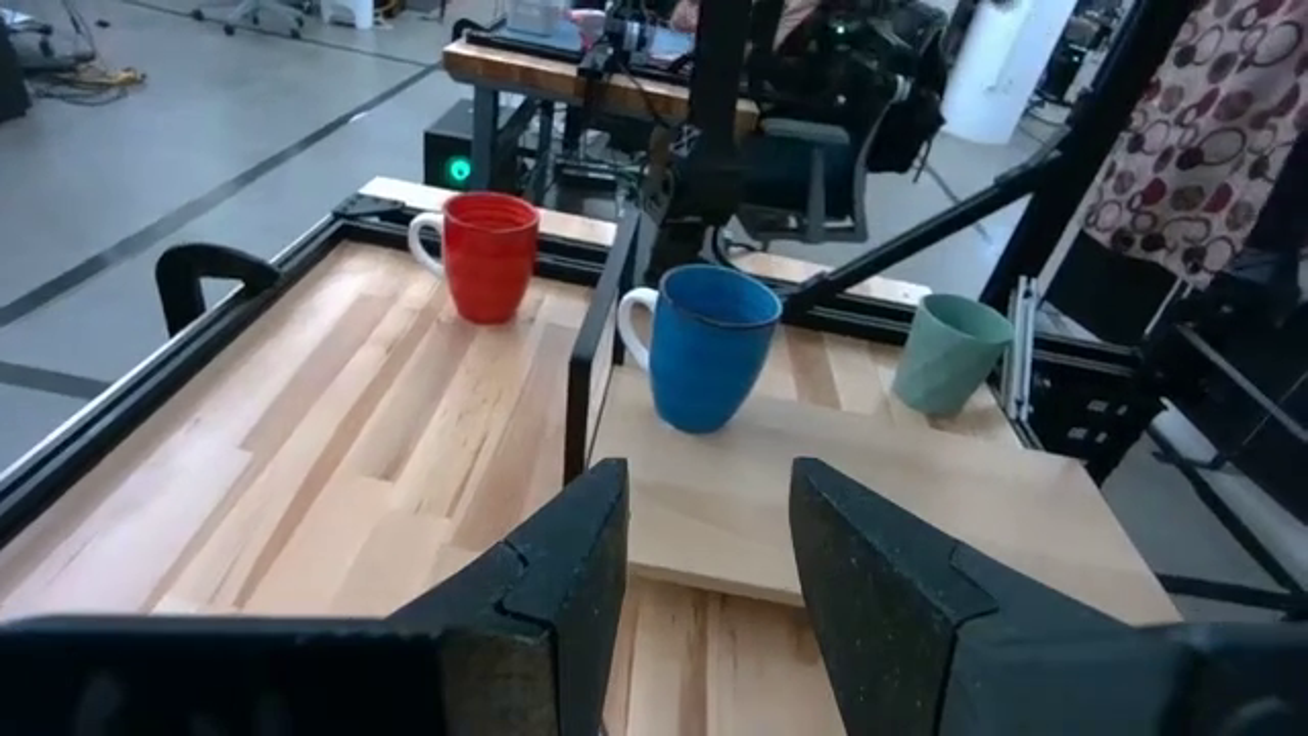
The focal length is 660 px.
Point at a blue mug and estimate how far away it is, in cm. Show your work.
Position in the image: (724, 364)
Edges: (677, 269), (741, 406)
Apparent size = sqrt((741 - 677)^2 + (406 - 269)^2) = 151 px
Physical size ≈ 10.9 cm
Depth = focal length * physical size / apparent size = 660 * 10.9 / 151 = 47.6 cm
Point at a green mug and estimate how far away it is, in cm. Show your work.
Position in the image: (961, 336)
Edges: (921, 412), (976, 300)
Apparent size = sqrt((976 - 921)^2 + (412 - 300)^2) = 125 px
Physical size ≈ 12.4 cm
Depth = focal length * physical size / apparent size = 660 * 12.4 / 125 = 65.5 cm
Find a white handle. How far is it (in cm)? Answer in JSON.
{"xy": [642, 295], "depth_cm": 49.4}
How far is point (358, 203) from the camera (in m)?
0.76
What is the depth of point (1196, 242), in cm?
231.7
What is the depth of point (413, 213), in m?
0.76
